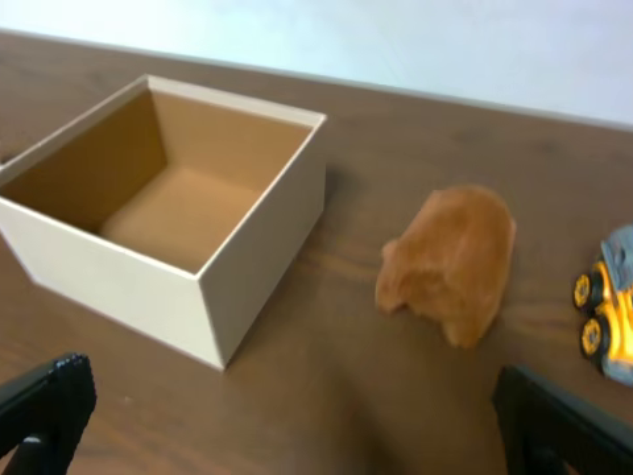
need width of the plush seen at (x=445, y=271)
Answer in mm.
76
